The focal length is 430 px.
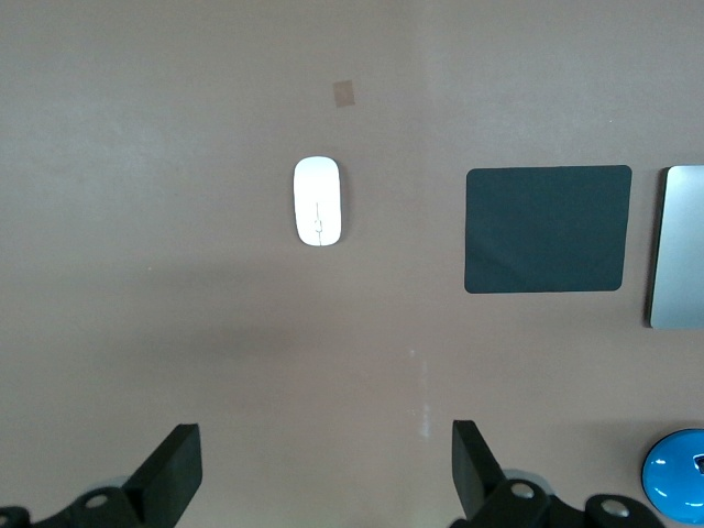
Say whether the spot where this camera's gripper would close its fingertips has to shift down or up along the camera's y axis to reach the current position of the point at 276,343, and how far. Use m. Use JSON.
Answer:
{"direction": "down", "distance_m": 0.042}

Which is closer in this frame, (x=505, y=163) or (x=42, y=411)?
(x=505, y=163)

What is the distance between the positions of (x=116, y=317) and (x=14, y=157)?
0.803 feet

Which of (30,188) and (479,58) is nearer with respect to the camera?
(479,58)

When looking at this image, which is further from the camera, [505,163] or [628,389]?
[628,389]

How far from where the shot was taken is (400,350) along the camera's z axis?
587 millimetres

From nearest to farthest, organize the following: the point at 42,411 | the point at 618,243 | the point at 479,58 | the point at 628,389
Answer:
the point at 479,58 → the point at 618,243 → the point at 628,389 → the point at 42,411

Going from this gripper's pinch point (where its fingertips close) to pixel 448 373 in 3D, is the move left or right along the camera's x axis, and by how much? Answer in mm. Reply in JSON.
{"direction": "right", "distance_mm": 139}

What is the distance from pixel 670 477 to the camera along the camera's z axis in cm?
59.6

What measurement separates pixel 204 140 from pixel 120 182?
127mm

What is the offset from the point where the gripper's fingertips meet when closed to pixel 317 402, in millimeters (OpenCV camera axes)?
(-44, 128, 442)

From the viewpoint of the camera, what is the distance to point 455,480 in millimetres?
142

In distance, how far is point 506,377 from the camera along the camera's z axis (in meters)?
0.59

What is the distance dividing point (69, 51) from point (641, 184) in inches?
29.00

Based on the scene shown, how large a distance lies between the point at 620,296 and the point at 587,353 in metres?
0.09

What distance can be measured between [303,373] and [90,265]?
1.073 ft

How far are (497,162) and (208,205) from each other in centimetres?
37.7

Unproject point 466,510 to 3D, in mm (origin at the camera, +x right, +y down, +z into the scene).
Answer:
(34, 73, 128)

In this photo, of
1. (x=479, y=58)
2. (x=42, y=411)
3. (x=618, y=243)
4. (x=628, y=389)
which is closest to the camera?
(x=479, y=58)

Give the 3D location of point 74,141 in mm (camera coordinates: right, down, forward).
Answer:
(-366, -166, 549)

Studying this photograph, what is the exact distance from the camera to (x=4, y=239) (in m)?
0.58

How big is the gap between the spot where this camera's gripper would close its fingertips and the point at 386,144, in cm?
43.5

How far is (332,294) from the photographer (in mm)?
576

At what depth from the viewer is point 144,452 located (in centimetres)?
63.3

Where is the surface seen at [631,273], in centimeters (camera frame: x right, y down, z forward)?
(36.3, 0.6, 55.5)

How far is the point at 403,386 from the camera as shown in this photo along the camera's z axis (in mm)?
597

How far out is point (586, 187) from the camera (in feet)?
1.76
